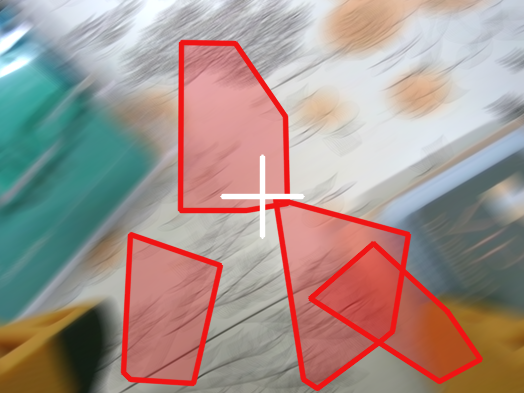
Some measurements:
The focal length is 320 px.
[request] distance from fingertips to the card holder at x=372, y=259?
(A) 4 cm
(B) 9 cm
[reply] A
